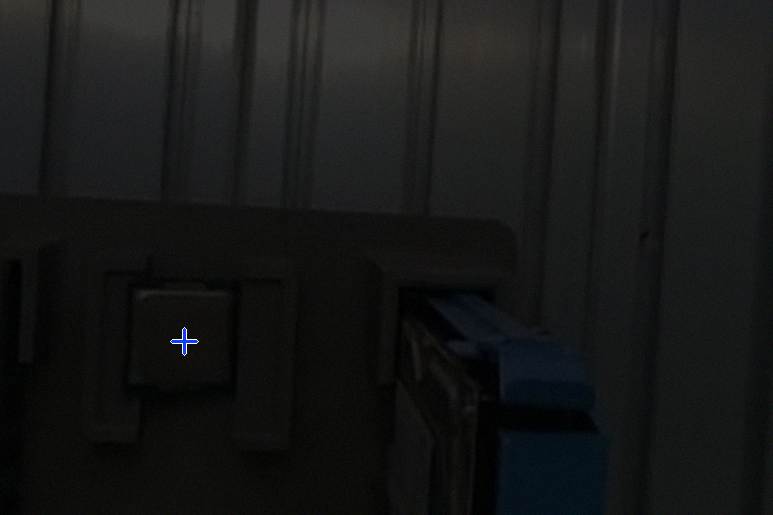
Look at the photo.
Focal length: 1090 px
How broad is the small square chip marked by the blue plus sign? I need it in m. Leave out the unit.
0.031
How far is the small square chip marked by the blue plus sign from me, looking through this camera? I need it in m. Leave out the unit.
0.337
